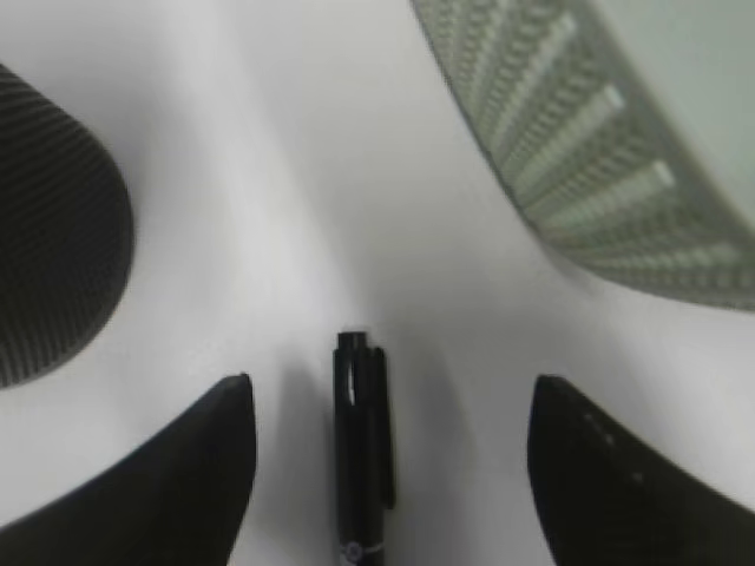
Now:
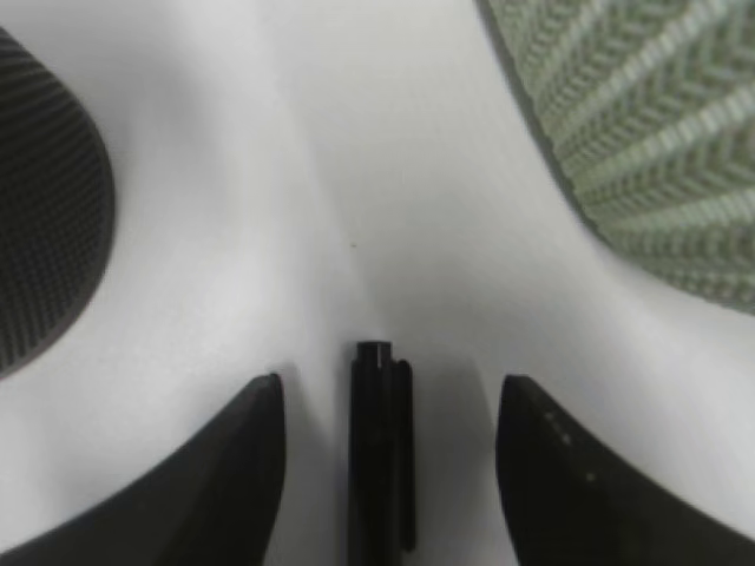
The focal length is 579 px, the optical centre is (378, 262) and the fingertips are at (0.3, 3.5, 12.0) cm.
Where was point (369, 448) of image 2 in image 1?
[350, 422]
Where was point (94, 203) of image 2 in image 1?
[113, 225]
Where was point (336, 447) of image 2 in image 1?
[325, 424]
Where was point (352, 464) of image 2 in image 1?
[337, 437]
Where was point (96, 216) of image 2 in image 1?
[115, 236]
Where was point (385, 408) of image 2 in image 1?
[362, 388]
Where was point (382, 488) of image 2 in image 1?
[362, 455]
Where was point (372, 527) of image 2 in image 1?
[354, 486]
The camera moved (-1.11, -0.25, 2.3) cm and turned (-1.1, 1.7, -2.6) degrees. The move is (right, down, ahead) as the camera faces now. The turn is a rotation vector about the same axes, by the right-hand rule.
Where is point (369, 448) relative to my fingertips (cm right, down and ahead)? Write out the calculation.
Same point in image 1: (350, 422)
Lens distortion: small
Without the rotation = (350, 422) rotated by (1.1, -1.7, 2.6) degrees = (326, 409)
Disparity in x = 326 − 369 = -43 px
Pixels from centre = 326 − 378 = -52 px
Depth = (focal length × move right − pixels from centre × move ahead) / disparity = (579 × (-1.11) − (-52) × 2.3) / (-43) = (-642.69 − (-119.6)) / (-43) = -523.09 / (-43) = 12.2 cm
Right of the camera = (x − centre x) × depth / focal length = (369 − 378) × 12.2 / 579 = -0.2 cm
Down from the camera = (y − centre y) × depth / focal length = (448 − 262) × 12.2 / 579 = 3.9 cm
From the fingertips = (right, down, depth) − fingertips = (-0.2, 3.9, 12.2) − (0.3, 3.5, 12.0) = (-0.5, 0.4, 0.2) cm
Between the fingers? yes
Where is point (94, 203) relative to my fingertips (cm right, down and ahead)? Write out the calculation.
Same point in image 1: (113, 225)
Lens distortion: small
Without the rotation = (113, 225) rotated by (1.1, -1.7, 2.6) degrees = (94, 201)
Disparity in y = 201 − 203 = -2 px, too small to triangulate
Estimated depth ≈ 11.8 cm
Right of the camera = (x − centre x) × depth / focal length = (94 − 378) × 11.8 / 579 = -5.8 cm
Down from the camera = (y − centre y) × depth / focal length = (203 − 262) × 11.8 / 579 = -1.2 cm
From the fingertips = (right, down, depth) − fingertips = (-5.8, -1.2, 11.8) − (0.3, 3.5, 12.0) = (-6.1, -4.7, -0.2) cm
Between the fingers? no
